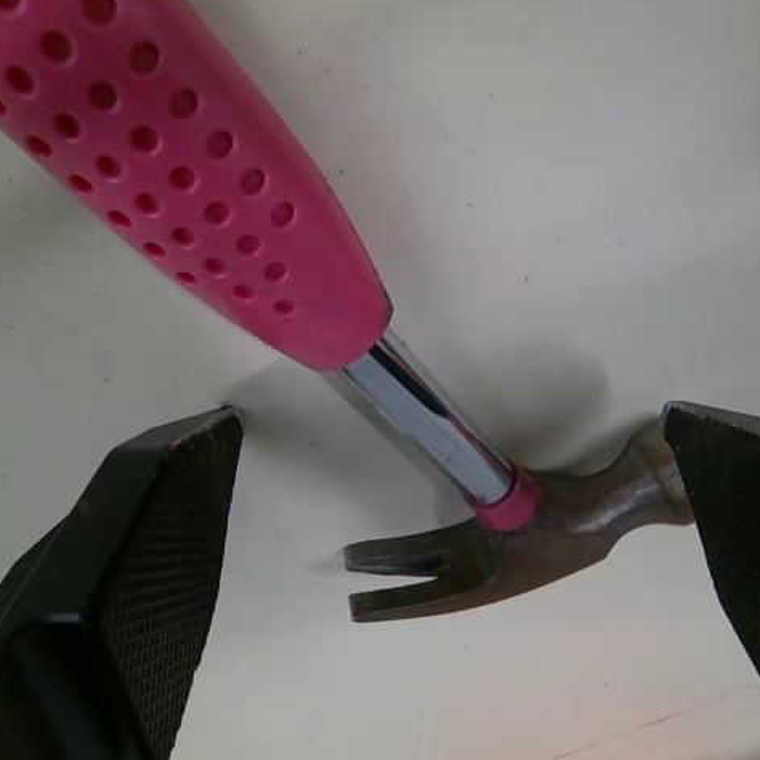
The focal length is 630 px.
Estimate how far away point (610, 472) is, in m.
0.12
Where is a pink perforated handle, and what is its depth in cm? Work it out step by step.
Position in the image: (113, 85)
Opposite edges: (92, 209), (230, 56)
Size in the image = √((230 - 92)² + (209 - 56)²) = 206 px
True size ≈ 2.2 cm
Depth = focal length · true size / size in the image = 630 · 2.2 / 206 = 6.7 cm
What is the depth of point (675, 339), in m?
0.11
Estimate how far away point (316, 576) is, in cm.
13.0
